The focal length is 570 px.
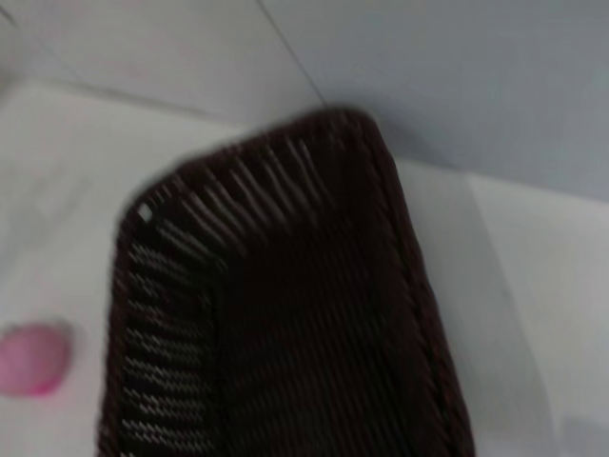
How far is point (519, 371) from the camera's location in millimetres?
375

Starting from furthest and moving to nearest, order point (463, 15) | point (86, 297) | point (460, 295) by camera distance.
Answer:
point (86, 297) → point (460, 295) → point (463, 15)

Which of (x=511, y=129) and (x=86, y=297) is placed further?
(x=86, y=297)

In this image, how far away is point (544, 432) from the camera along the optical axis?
354 millimetres

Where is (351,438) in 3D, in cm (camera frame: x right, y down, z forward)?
(2.8, 14.3, 39.7)

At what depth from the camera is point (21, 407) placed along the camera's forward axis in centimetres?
56.9

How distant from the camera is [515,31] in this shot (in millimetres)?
293

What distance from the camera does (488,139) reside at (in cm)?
39.7

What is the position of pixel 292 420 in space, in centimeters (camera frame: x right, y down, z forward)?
(-1.3, 13.9, 42.1)

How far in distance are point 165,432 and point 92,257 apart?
0.281 m

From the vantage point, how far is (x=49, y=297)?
0.630 meters

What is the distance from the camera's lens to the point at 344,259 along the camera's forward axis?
469 mm

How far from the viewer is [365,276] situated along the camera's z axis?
451mm

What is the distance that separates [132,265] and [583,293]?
0.325m

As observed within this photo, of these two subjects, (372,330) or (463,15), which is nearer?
(463,15)

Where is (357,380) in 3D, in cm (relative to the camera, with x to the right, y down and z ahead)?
(3.3, 10.8, 41.4)

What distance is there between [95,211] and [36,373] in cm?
20.2

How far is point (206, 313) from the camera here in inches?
19.52

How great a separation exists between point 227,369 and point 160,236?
0.123 m

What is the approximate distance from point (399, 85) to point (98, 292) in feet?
1.270

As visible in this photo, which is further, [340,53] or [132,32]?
[132,32]

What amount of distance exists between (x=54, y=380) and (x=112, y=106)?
0.368 m

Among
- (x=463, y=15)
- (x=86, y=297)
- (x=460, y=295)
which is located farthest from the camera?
(x=86, y=297)
